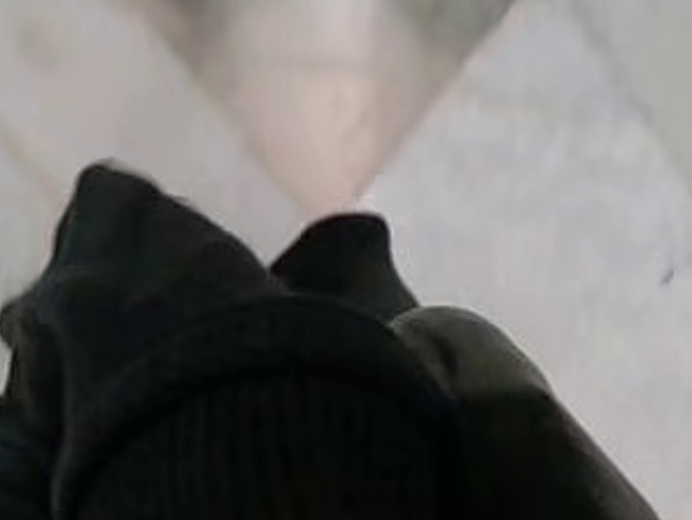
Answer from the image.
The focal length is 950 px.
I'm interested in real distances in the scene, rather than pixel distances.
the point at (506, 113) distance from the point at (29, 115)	11.7 in
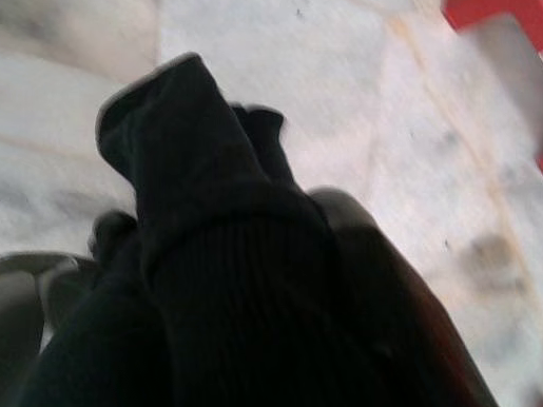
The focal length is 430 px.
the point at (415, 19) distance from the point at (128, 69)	16.1 in
